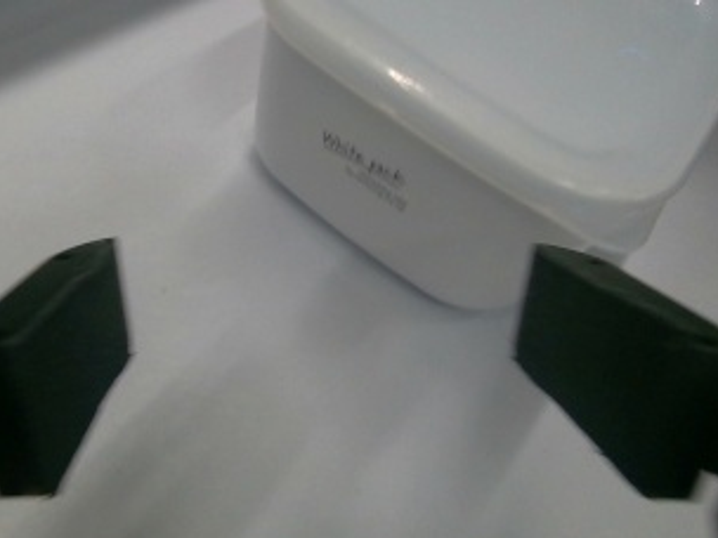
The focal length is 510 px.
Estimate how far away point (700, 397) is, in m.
0.068
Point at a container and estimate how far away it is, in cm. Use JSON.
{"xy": [480, 128], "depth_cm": 10.7}
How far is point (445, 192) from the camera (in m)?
0.126
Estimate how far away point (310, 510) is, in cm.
12.4
